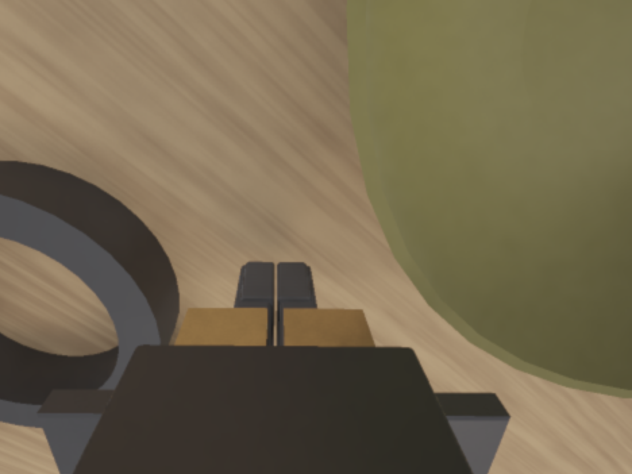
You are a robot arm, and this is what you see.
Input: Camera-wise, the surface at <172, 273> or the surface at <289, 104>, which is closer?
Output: It looks like the surface at <289, 104> is nearer.
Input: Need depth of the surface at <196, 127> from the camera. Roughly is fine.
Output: Around 10 cm.
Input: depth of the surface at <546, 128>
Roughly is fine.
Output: Approximately 11 cm.
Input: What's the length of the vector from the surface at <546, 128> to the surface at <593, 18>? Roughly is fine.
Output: ~3 cm
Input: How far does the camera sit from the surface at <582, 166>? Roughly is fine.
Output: Close to 12 cm.
